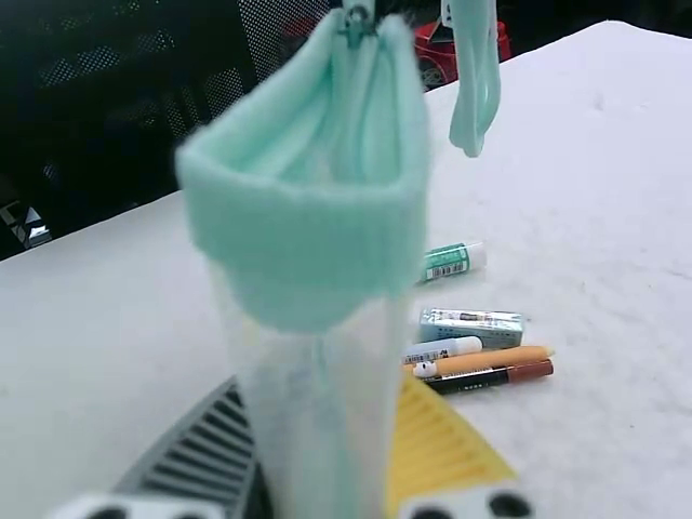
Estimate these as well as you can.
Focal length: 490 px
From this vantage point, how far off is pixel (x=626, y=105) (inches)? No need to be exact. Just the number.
19
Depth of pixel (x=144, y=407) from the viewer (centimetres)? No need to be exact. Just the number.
30
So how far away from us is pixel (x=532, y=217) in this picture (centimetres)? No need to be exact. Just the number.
38
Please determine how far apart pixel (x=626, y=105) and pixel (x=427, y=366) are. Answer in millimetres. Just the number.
367
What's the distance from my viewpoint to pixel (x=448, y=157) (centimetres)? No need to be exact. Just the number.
46
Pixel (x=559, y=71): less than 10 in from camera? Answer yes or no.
No.
